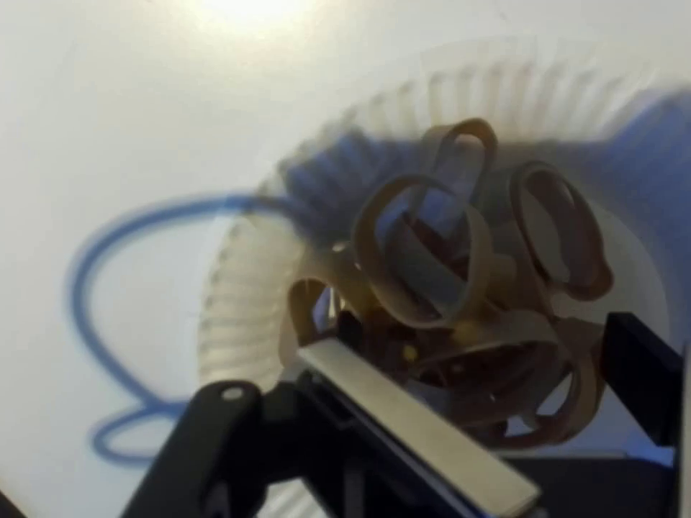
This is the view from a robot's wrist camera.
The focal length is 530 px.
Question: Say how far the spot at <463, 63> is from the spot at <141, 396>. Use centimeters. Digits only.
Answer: 17.7

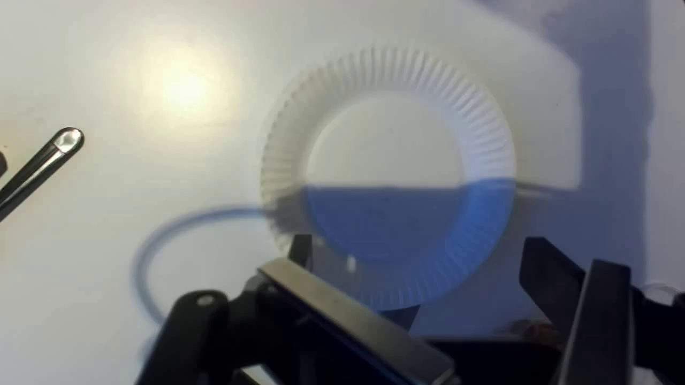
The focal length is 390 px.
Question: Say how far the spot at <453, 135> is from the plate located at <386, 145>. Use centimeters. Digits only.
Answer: 6.0

